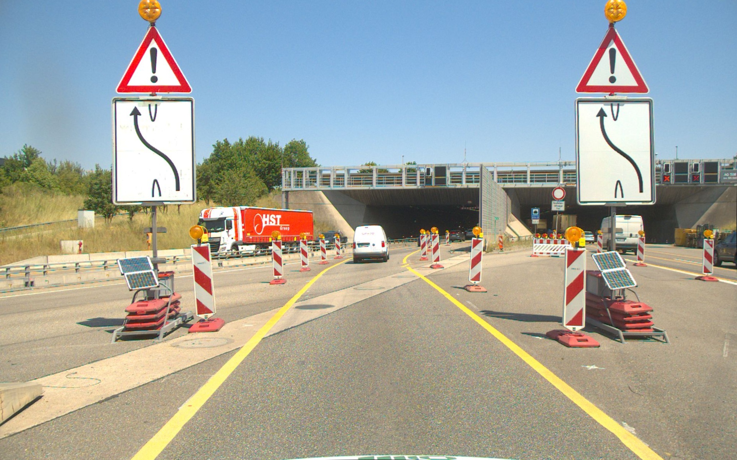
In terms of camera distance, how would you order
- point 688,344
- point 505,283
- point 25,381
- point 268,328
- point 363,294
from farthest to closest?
point 505,283 → point 363,294 → point 268,328 → point 688,344 → point 25,381

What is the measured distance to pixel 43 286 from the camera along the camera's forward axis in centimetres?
2200

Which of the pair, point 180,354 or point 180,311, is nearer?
point 180,354

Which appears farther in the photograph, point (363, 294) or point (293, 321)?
point (363, 294)

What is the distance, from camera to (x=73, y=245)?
156 ft

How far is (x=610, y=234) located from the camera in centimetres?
4246

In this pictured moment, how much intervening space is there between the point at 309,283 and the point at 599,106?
414 inches

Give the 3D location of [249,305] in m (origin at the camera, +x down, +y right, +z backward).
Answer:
(1.54, -2.53, -12.52)

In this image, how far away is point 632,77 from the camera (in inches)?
385

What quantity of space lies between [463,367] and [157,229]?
56475 millimetres

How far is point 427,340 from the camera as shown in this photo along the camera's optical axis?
27.9 feet

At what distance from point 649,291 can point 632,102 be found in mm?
6982

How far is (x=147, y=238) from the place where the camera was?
52.7 m

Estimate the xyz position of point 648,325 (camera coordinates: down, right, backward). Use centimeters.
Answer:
(136, 394, -892)

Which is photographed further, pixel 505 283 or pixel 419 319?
pixel 505 283

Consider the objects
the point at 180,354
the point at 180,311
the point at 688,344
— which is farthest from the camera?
the point at 180,311

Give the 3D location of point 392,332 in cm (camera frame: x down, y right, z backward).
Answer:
(148, 26, -906)

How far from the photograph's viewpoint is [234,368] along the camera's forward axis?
21.6 ft

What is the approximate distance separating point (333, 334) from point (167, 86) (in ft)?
14.9

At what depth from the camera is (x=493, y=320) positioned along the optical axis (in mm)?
10248

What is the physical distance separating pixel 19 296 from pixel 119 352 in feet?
45.2

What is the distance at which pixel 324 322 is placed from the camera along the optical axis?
32.2 ft

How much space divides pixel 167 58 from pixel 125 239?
154 ft
